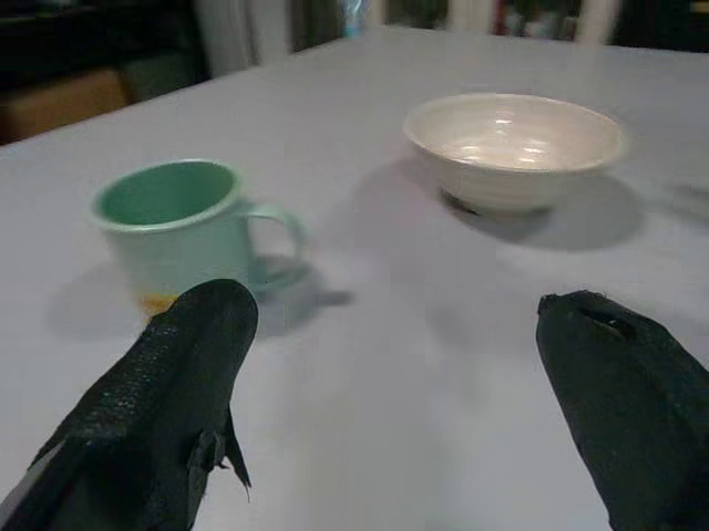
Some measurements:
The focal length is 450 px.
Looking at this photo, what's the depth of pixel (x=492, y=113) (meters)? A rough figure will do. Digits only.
0.40
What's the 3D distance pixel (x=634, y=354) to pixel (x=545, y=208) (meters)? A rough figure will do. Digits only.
0.29
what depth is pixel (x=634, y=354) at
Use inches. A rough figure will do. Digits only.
3
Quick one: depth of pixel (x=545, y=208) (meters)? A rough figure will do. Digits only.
0.34
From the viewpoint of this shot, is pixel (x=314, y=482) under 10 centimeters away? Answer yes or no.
No.
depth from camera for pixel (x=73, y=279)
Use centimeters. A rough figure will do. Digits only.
30
